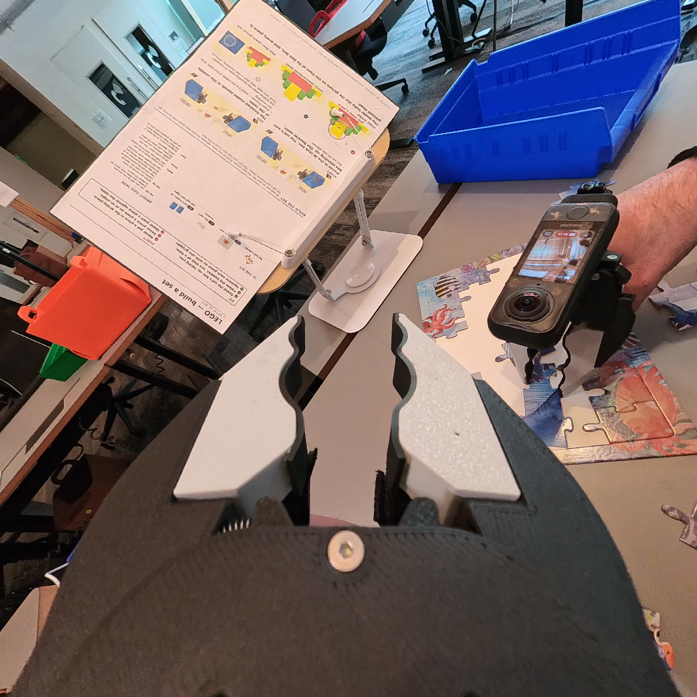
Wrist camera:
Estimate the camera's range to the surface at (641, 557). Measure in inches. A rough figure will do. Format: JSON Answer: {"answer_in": 9}
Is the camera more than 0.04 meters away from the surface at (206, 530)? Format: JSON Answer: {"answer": true}
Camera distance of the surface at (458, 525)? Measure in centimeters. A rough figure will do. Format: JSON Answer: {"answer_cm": 6}
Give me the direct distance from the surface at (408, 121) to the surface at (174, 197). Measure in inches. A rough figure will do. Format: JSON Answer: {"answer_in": 105}
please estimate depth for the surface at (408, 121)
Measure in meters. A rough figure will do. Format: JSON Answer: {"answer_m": 2.37}
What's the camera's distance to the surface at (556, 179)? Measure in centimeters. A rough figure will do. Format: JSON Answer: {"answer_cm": 45}
